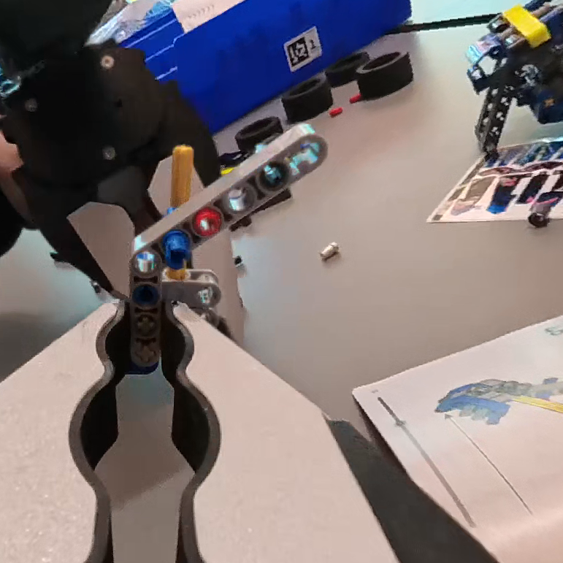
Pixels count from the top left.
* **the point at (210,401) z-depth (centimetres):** 9.6
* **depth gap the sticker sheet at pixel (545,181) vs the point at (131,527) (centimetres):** 12.7
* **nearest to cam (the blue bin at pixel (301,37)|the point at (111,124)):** point at (111,124)
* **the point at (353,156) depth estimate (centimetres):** 46.5
